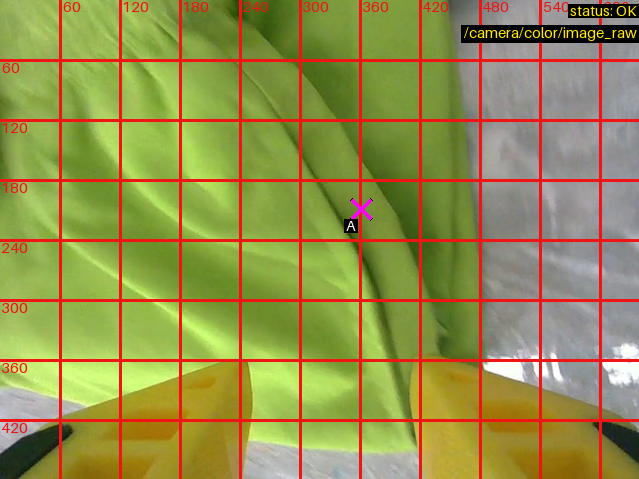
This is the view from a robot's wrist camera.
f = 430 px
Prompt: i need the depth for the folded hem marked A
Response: 13.1 centimeters

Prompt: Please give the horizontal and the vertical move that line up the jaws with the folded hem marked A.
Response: Right: 1.0 centimeters, up: 1.8 centimeters

